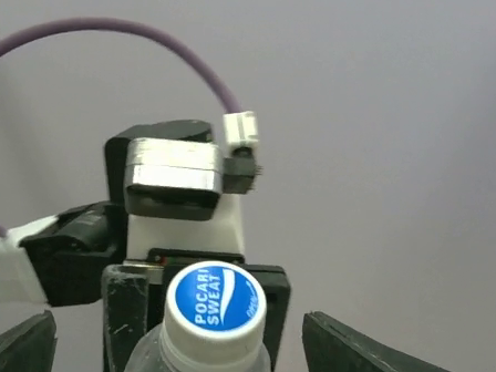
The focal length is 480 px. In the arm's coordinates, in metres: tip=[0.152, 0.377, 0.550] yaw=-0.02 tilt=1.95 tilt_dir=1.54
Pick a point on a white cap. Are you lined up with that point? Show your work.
White cap: pixel (215, 298)
Where the gripper would land if lowered straight down: (179, 325)
Offset right in the picture ≈ 0.010 m
Offset up in the picture ≈ -0.003 m
Picture right, in the arm's axes = (cos(yaw), sin(yaw)) = (cos(-0.02), sin(-0.02)) = (1.000, -0.020)
Picture up, in the arm's axes = (-sin(yaw), cos(yaw)) = (0.020, 1.000)
Move = offset right * picture right + offset up * picture up = 0.010 * (1.000, -0.020) + (-0.003) * (0.020, 1.000) = (0.010, -0.003) m
Goal = tip + move = (0.152, 0.377) + (0.010, -0.003) = (0.162, 0.374) m
Distance to move = sqrt(0.010^2 + (-0.003)^2) = 0.010 m
Lined up (within 0.02 m)? 0.010 < 0.02, so yes
